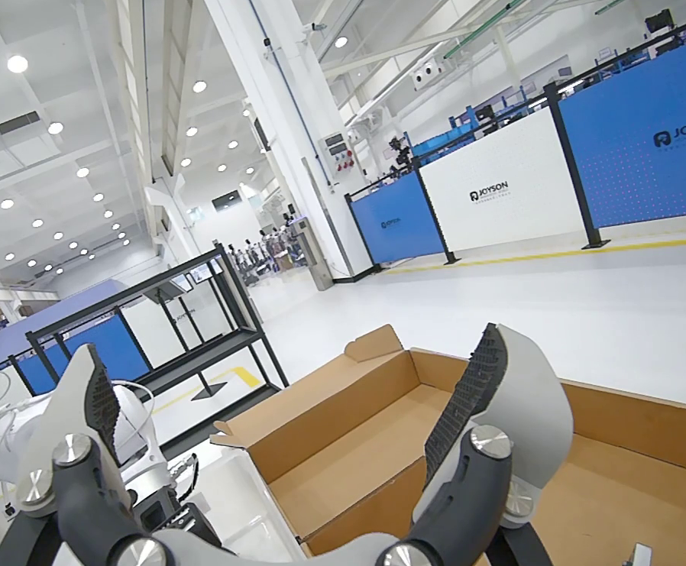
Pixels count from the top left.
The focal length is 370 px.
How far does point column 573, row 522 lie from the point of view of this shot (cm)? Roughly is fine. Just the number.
31
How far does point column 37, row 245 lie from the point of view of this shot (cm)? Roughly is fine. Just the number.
524
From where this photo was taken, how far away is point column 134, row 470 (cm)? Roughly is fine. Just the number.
32
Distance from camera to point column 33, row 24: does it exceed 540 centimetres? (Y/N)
N
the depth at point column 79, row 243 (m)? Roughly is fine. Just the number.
5.44
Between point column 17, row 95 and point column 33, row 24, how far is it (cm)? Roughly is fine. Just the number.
88
